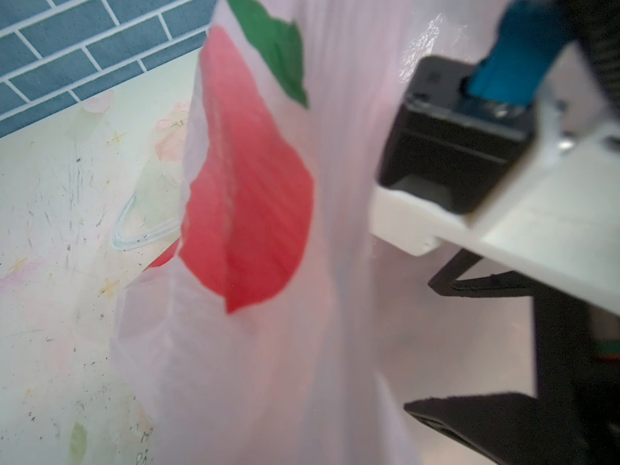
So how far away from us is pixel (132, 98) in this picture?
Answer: Somewhere near 39 centimeters.
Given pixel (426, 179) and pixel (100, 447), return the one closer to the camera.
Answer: Going with pixel (426, 179).
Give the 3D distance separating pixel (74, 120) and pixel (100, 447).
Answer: It's about 41 centimeters.
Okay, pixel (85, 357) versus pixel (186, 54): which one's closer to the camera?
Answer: Going with pixel (85, 357).
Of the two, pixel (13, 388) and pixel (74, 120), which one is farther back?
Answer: Pixel (74, 120) is farther.
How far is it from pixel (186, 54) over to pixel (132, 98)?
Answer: Estimated: 11 centimeters.
